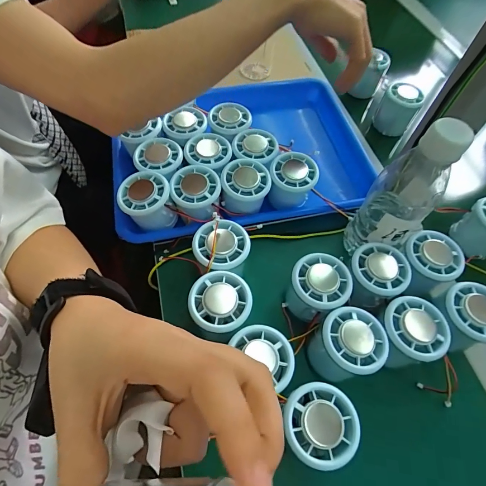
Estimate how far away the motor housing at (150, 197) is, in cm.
35.3
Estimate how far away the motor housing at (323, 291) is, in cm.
32.0
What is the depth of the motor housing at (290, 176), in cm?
37.5
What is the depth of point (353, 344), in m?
0.27
